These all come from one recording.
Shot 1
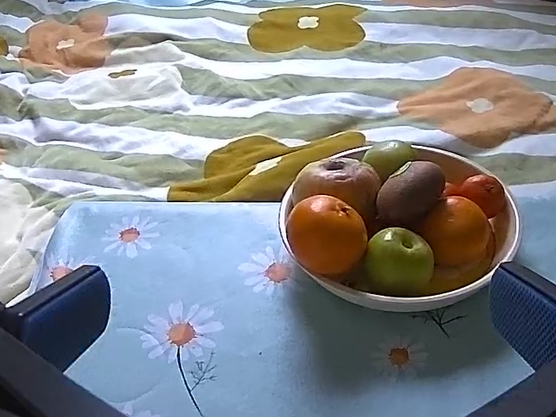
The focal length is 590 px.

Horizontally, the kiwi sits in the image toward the right.
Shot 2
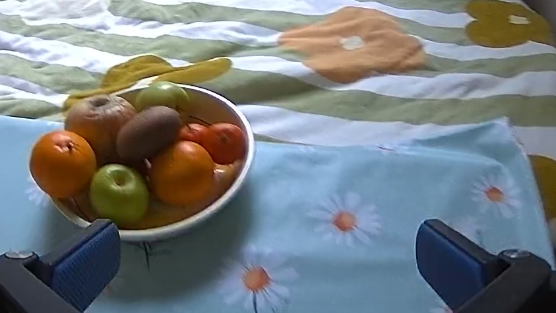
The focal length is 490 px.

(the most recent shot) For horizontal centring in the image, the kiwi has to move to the right.
